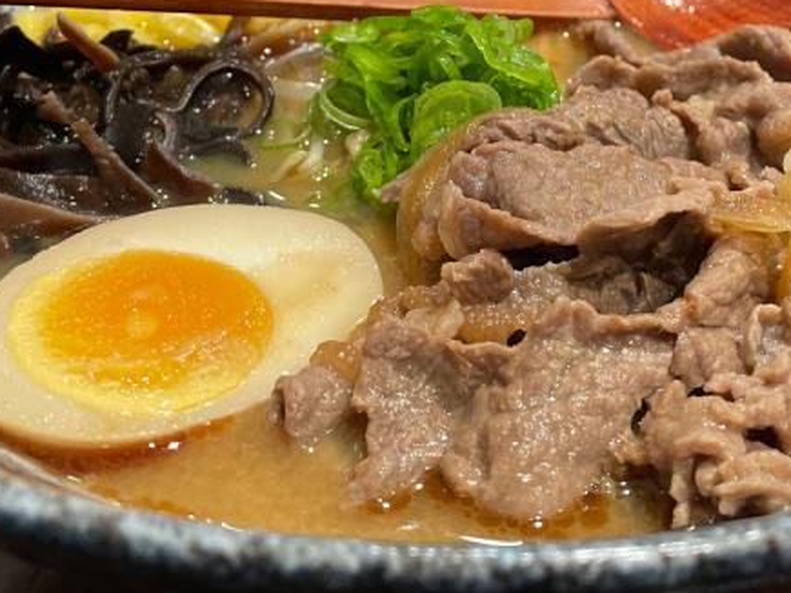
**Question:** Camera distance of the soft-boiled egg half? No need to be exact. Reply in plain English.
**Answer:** About 24 centimeters.

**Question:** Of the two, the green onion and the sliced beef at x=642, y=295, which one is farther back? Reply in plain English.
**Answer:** It's the green onion.

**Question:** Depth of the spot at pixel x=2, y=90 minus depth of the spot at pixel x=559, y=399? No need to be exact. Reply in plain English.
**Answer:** About 6 centimeters further away.

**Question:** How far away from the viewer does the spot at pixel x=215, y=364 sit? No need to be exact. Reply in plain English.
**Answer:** The spot at pixel x=215, y=364 sits about 24 centimeters away.

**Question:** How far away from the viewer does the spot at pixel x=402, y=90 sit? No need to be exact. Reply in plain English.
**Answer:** Looks like 28 centimeters.

